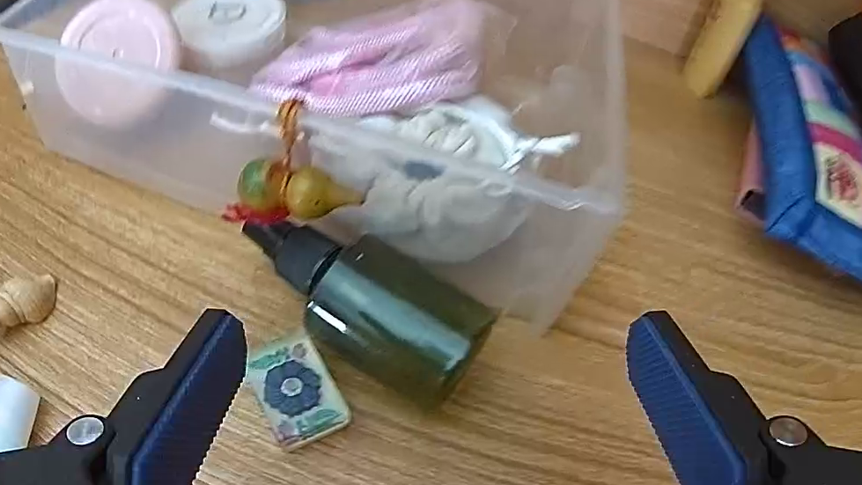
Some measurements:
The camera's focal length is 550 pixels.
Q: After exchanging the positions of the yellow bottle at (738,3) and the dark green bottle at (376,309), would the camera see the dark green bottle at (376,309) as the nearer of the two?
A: no
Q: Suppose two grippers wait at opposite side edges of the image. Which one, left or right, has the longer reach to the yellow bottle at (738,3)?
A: left
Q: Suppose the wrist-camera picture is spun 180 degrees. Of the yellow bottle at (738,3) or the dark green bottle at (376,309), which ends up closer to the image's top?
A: the dark green bottle
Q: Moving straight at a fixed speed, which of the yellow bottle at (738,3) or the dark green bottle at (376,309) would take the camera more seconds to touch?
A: the yellow bottle
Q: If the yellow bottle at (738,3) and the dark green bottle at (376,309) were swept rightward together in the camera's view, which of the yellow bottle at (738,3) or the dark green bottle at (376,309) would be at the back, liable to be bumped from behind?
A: the dark green bottle
